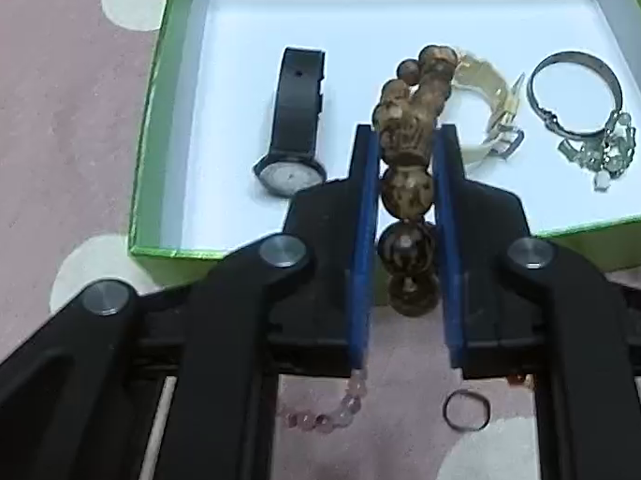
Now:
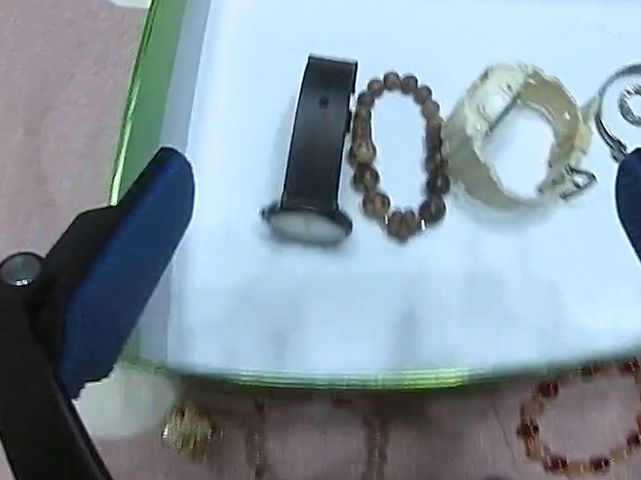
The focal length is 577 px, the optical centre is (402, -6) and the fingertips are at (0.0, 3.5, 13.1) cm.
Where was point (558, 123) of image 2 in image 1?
[493, 99]
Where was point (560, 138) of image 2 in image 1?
[494, 109]
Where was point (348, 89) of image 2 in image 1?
[318, 72]
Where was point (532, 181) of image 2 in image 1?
[474, 143]
